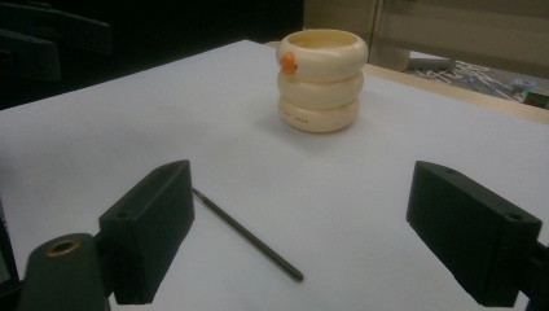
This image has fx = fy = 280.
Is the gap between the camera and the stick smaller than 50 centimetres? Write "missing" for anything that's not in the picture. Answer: Yes
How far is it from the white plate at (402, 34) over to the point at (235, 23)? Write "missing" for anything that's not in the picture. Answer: missing
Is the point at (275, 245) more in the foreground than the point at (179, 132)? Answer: Yes
